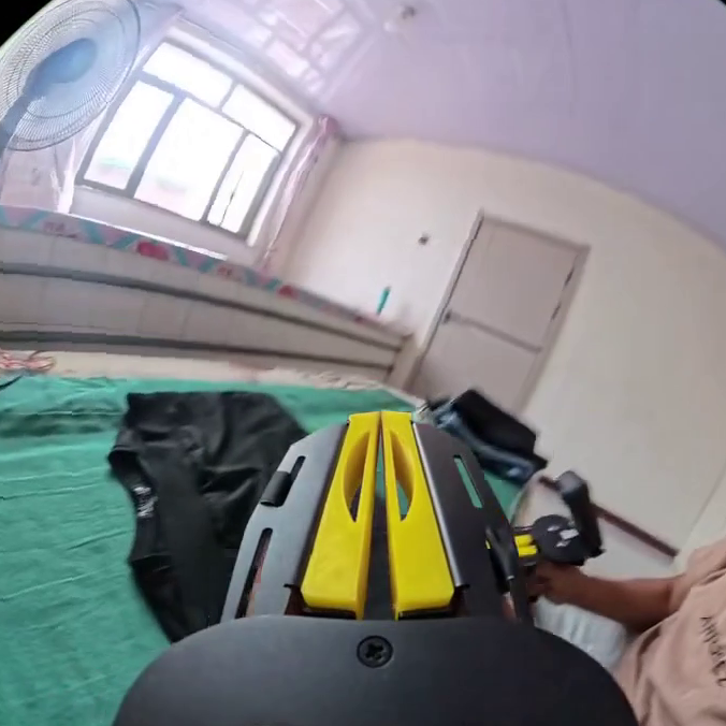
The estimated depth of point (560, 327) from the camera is 2674 millimeters.
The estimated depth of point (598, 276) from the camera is 2497 millimeters.
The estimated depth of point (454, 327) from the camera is 3186 millimeters.
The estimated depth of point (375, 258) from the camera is 3670 millimeters.
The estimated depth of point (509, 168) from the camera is 3009 millimeters.
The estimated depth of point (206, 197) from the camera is 3232 millimeters.
